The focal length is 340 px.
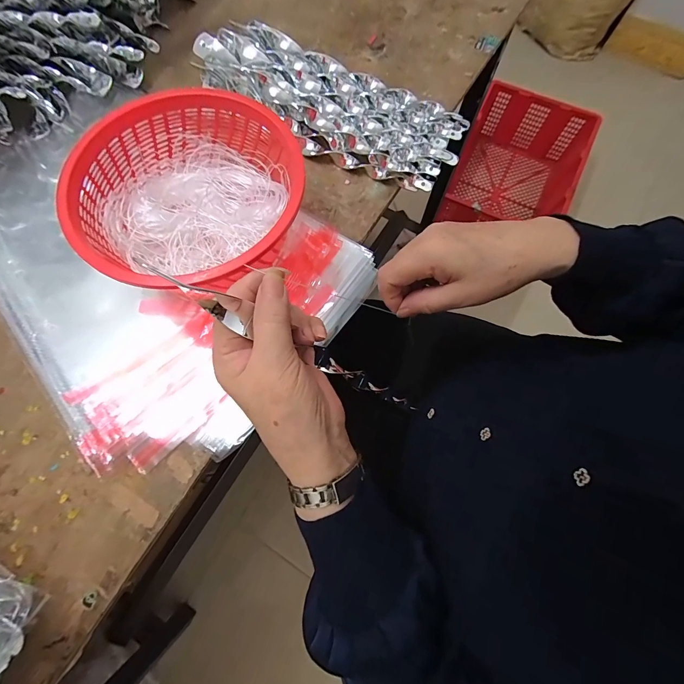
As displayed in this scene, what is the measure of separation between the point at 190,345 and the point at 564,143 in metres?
1.468

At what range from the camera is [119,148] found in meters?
0.288

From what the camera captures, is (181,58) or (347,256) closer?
(347,256)

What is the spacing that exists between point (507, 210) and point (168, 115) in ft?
4.033

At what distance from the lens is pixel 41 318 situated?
30.3cm

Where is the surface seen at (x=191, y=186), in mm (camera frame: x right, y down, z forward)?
(-142, -146, 316)

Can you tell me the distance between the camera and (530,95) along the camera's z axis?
1.112m

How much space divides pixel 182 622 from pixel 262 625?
294 millimetres

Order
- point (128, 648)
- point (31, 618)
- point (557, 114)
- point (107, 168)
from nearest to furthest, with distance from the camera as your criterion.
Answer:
point (31, 618)
point (107, 168)
point (128, 648)
point (557, 114)

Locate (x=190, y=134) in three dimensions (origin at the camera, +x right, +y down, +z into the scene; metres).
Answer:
(-0.140, -0.192, 0.309)

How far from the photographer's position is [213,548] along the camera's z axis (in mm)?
1041

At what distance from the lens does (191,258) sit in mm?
300

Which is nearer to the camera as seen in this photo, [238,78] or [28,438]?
[28,438]

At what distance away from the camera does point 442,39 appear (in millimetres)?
425

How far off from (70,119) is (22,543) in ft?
1.436

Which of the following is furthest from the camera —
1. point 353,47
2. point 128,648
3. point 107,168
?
point 128,648

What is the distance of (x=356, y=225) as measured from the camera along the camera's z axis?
346mm

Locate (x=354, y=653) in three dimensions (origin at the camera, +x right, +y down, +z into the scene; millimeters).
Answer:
(7, 186, 205)

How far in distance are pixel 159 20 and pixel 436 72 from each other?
1.189ft

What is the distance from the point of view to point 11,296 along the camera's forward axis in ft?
1.021

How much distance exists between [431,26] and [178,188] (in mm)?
388

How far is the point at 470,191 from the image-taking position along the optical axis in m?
1.242

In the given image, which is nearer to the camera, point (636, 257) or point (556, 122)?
point (636, 257)
